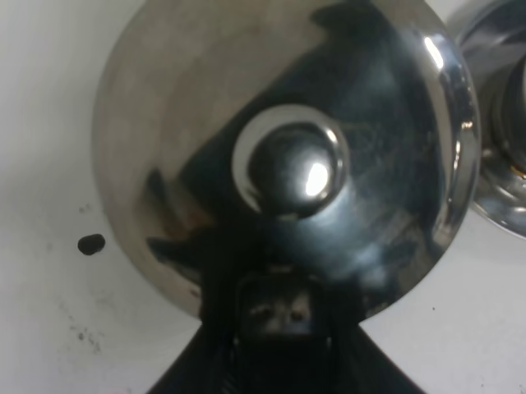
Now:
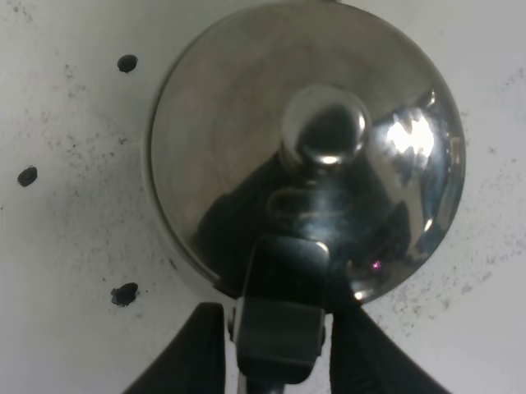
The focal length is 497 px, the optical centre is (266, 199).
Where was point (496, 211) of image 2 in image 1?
out of view
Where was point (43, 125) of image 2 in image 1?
out of view
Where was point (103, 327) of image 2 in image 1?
out of view
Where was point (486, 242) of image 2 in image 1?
out of view
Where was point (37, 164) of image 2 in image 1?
out of view
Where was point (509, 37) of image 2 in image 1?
out of view
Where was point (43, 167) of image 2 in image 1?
out of view
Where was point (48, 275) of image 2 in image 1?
out of view
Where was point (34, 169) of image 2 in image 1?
out of view
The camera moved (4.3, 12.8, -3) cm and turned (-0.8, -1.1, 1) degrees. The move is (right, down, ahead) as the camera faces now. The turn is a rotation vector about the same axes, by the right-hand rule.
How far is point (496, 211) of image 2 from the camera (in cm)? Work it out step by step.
In image 1: out of view, so can't triangulate
Estimated depth ~ 22.1 cm
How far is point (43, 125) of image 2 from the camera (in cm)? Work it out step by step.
In image 1: out of view, so can't triangulate
Estimated depth ~ 23.3 cm
